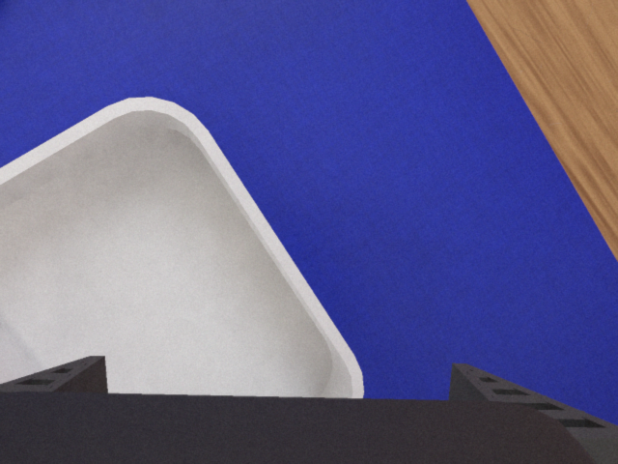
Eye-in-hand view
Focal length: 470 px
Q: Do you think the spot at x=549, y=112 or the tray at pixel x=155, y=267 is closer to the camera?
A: The tray at pixel x=155, y=267.
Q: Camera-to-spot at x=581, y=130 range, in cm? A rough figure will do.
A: ~23 cm.
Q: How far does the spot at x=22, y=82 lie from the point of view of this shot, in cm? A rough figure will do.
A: ~18 cm.
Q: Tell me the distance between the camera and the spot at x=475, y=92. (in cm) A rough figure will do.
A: ~22 cm.
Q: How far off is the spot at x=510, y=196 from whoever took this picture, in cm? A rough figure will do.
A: ~23 cm.
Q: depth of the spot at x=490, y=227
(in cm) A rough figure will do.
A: ~22 cm.
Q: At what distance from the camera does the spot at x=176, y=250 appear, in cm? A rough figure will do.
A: ~19 cm.
